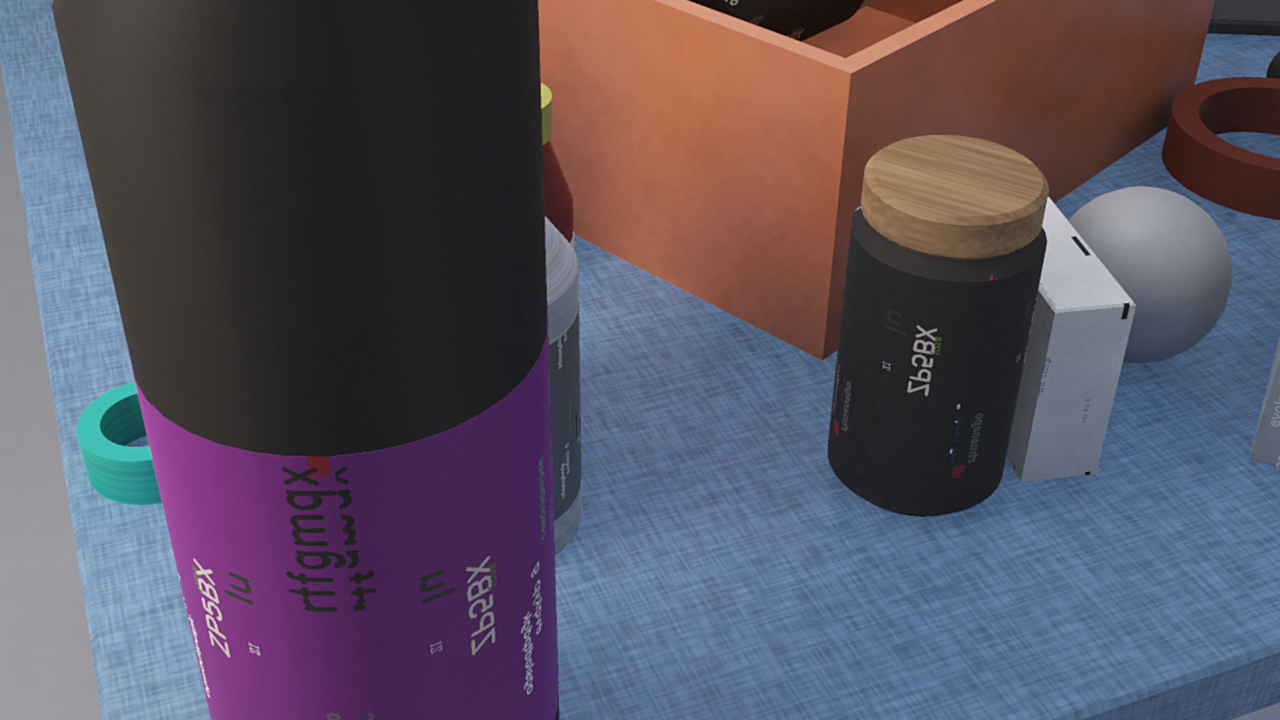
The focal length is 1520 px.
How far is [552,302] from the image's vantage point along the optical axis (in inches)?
17.35

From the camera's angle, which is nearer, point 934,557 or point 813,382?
point 934,557

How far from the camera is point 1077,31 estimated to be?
2.083ft

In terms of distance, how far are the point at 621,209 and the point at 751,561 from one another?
19.3 centimetres

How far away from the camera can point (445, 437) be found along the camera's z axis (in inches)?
11.78

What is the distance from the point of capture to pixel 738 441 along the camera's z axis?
0.546 meters

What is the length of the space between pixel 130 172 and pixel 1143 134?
58.0 centimetres

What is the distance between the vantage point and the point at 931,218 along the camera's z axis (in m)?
0.446

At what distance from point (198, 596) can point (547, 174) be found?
0.208m

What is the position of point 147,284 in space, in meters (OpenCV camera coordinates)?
(-0.091, -0.014, 0.280)

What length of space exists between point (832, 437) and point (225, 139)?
30.5cm

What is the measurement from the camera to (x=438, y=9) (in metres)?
0.256

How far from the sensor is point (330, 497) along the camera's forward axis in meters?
0.298

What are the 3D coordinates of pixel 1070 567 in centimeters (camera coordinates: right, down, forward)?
(14.0, 6.7, 49.4)

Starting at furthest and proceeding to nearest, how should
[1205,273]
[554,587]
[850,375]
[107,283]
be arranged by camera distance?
1. [107,283]
2. [1205,273]
3. [850,375]
4. [554,587]

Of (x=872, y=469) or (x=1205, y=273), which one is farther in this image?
(x=1205, y=273)

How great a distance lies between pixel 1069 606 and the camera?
1.574ft
